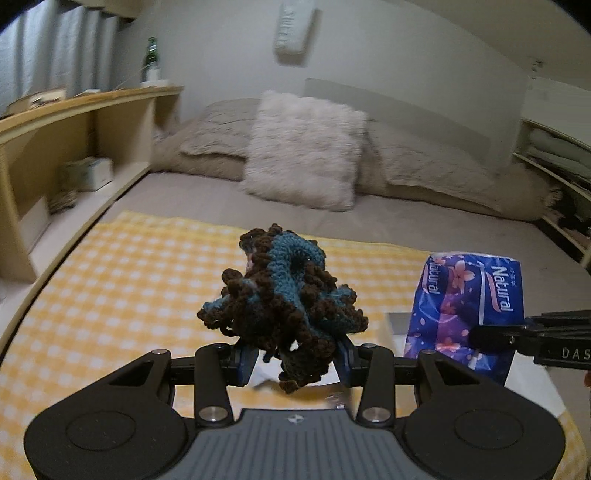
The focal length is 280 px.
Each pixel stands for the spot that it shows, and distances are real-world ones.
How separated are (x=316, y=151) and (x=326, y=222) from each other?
0.232m

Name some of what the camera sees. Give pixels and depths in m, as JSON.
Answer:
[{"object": "yellow check cloth", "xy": [122, 280], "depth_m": 0.434}]

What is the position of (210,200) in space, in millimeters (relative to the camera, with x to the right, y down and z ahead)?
(-255, -203, 781)

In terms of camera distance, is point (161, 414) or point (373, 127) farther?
point (373, 127)

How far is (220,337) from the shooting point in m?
0.398

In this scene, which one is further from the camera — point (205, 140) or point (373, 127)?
point (373, 127)

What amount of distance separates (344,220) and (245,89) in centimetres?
82.6

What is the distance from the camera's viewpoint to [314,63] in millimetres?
1021

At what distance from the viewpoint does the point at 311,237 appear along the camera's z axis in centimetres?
70.1

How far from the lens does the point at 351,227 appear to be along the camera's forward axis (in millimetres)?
788

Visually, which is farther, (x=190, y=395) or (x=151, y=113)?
(x=151, y=113)

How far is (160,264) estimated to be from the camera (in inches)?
19.67

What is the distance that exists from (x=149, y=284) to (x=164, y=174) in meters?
0.606

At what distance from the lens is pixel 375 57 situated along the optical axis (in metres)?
1.005

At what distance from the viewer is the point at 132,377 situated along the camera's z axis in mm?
78

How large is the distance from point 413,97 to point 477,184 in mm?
553

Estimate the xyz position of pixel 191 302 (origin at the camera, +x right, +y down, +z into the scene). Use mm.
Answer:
(-176, 57, 443)

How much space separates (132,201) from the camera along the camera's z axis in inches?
26.56
